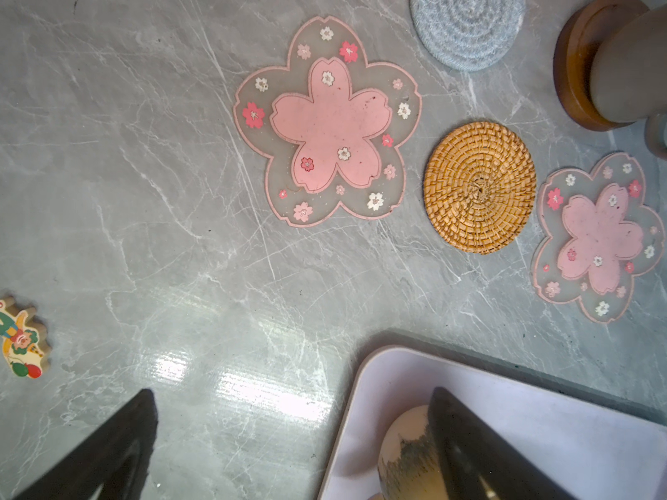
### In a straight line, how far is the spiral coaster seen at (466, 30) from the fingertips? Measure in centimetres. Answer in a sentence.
I'd put it at 29.7 centimetres.

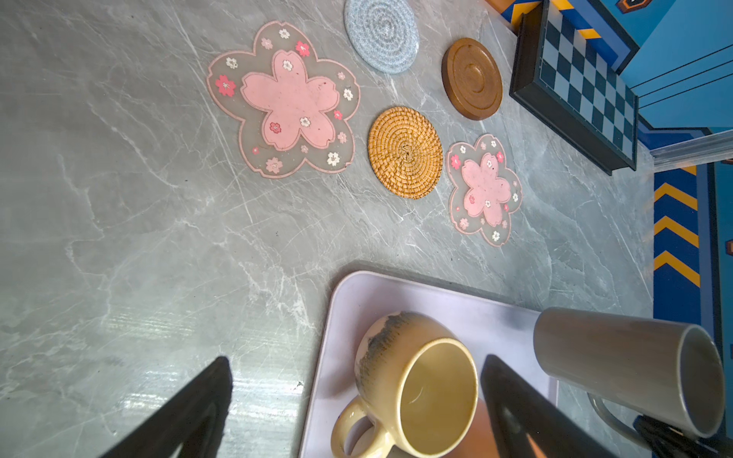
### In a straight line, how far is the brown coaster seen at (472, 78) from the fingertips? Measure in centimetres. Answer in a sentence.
I'd put it at 40.6 centimetres.

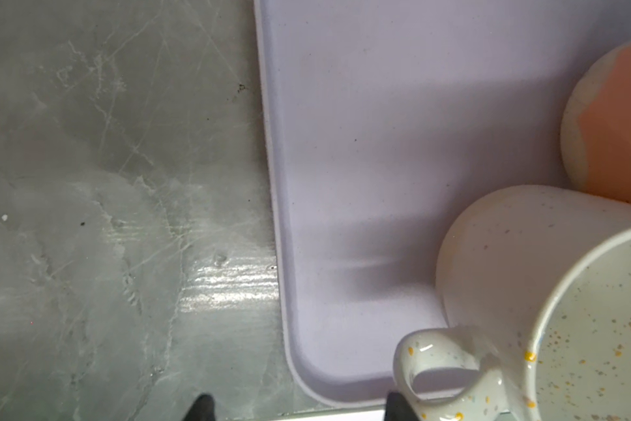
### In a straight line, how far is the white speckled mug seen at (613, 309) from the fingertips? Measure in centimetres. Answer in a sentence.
I'd put it at 18.5 centimetres.

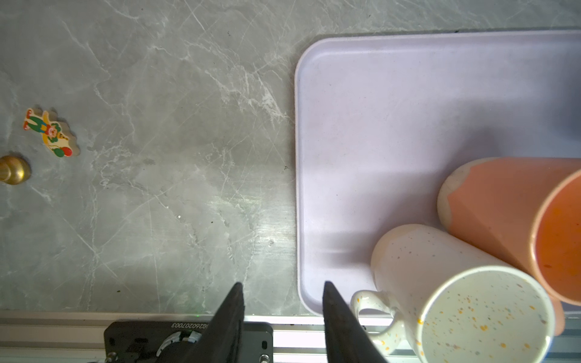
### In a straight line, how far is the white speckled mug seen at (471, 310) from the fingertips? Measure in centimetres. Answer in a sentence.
I'd put it at 19.5 centimetres.

